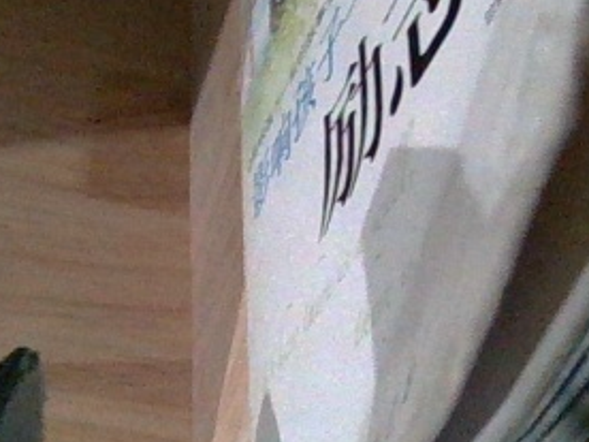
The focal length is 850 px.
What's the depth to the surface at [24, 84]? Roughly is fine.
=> ~31 centimetres
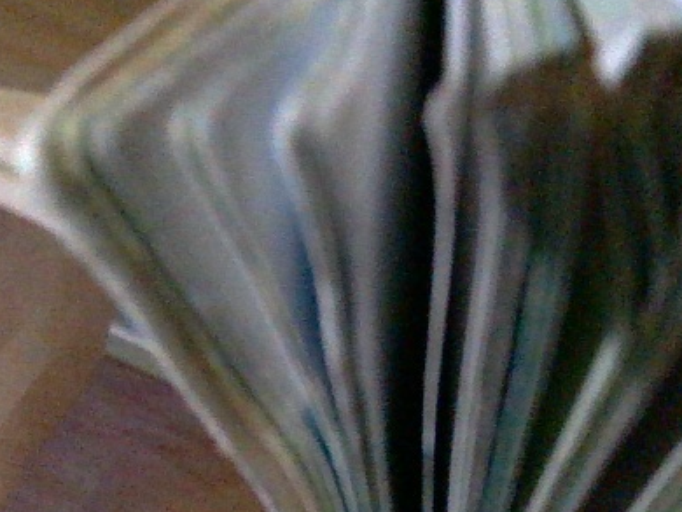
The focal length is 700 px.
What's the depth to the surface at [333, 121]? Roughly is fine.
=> ~6 centimetres
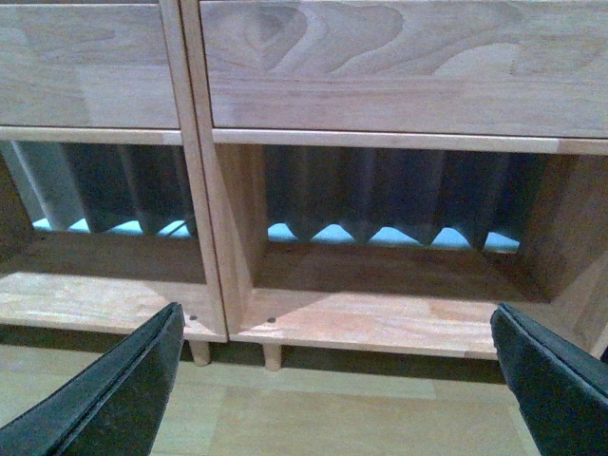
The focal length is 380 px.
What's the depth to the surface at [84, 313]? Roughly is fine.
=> ~69 centimetres
